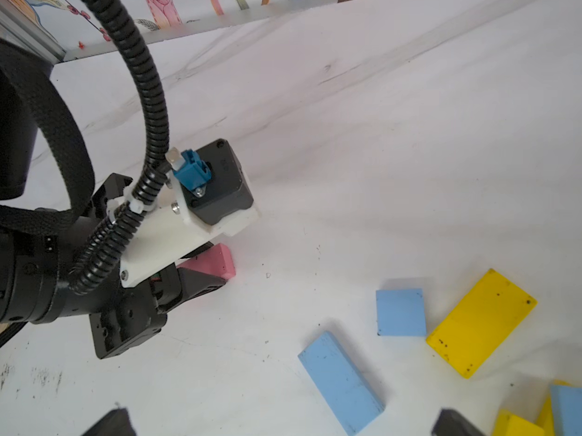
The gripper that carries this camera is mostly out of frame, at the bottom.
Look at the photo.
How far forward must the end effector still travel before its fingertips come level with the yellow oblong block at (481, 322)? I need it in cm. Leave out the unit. 9.4
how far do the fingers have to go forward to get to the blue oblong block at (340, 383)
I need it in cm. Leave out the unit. 9.3
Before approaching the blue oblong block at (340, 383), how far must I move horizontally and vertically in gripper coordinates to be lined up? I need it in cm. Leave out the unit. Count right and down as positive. (4.1, 8.3)
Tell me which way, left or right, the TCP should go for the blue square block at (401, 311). right
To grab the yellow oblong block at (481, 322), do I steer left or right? right
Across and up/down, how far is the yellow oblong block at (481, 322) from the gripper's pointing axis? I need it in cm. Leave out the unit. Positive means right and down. (12.4, 3.4)
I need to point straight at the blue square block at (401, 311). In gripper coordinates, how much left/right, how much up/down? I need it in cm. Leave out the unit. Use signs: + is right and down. (8.2, 4.0)
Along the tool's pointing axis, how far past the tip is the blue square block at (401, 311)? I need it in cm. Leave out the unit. 11.2
